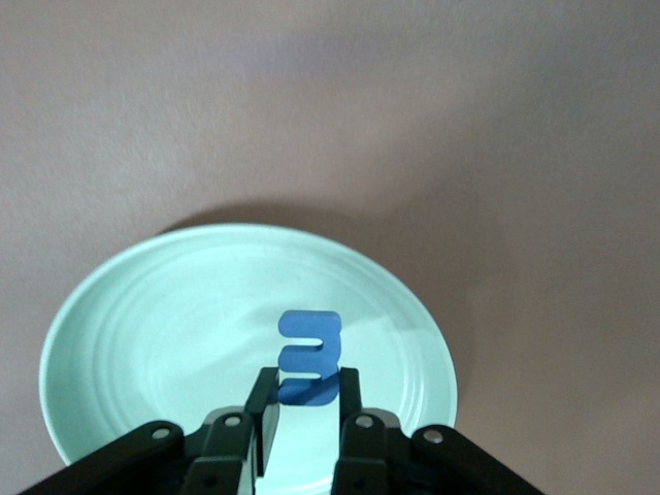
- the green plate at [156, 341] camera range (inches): 8
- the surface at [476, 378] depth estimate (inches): 9
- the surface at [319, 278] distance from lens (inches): 8
